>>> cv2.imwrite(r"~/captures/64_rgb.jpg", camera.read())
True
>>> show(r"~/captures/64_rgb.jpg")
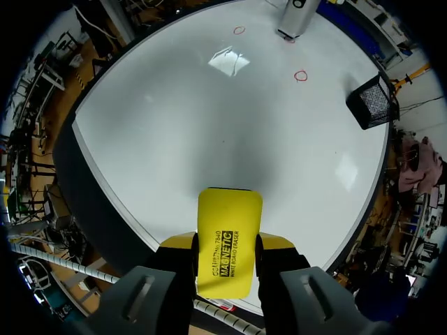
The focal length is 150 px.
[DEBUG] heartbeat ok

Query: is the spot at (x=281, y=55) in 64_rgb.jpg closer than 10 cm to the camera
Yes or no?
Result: no
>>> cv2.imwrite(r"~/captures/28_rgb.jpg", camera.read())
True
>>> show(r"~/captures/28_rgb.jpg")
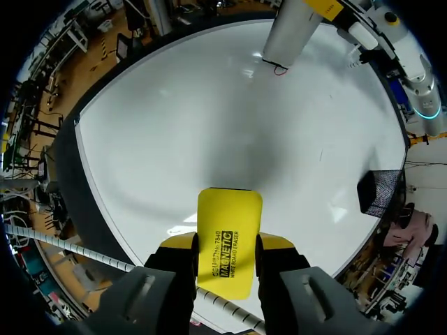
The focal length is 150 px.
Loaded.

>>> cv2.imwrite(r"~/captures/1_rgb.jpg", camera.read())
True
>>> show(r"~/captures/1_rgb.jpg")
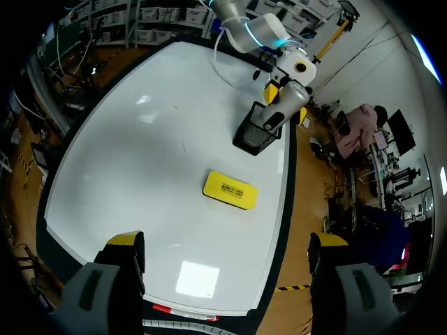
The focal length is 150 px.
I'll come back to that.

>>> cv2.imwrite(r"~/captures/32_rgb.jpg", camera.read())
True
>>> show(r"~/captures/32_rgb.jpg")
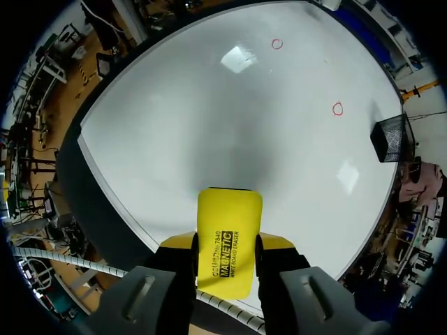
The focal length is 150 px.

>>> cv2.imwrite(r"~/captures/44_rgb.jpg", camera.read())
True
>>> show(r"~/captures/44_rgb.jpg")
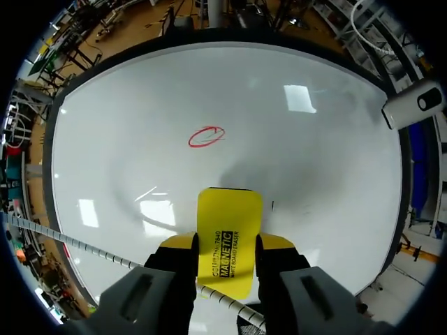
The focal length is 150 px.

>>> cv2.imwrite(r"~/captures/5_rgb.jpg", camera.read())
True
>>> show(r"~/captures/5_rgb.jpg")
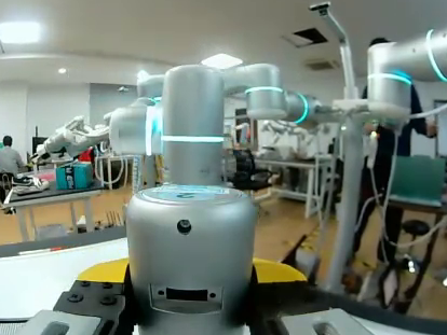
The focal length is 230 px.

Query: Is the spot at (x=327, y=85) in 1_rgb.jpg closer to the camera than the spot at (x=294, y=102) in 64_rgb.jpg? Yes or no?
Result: no
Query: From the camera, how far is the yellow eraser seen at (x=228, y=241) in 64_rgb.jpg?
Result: around 9.5 cm
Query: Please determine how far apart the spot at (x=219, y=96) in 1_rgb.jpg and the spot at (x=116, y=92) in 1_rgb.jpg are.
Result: around 32.4 cm
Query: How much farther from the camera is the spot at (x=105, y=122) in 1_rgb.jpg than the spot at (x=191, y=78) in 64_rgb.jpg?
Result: 8.2 cm
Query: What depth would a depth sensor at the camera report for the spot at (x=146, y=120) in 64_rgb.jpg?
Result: around 17.9 cm
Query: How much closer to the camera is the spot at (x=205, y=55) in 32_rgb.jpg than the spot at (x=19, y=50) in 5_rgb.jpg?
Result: 197.6 cm
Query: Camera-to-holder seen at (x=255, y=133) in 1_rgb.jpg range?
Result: around 29.5 cm
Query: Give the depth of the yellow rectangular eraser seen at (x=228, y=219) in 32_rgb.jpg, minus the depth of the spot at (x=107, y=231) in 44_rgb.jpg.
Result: -6.0 cm
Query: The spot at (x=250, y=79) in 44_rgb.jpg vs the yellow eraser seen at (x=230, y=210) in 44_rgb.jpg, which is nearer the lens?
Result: the yellow eraser seen at (x=230, y=210) in 44_rgb.jpg
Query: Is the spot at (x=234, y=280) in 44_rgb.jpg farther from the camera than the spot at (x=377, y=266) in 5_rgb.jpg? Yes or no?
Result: no
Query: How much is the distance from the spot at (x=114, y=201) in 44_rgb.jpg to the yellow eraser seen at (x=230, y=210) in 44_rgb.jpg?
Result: around 16.8 cm
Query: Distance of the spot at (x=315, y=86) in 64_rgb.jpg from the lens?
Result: around 19.4 cm
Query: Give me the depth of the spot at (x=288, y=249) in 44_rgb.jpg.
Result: around 7.4 cm
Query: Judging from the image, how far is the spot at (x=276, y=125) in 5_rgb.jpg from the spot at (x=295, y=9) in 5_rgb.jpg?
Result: around 204.7 cm
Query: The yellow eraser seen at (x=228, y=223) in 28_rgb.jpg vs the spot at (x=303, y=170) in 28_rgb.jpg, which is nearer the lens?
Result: the yellow eraser seen at (x=228, y=223) in 28_rgb.jpg
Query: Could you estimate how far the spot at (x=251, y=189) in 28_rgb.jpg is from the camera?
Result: around 18.7 cm
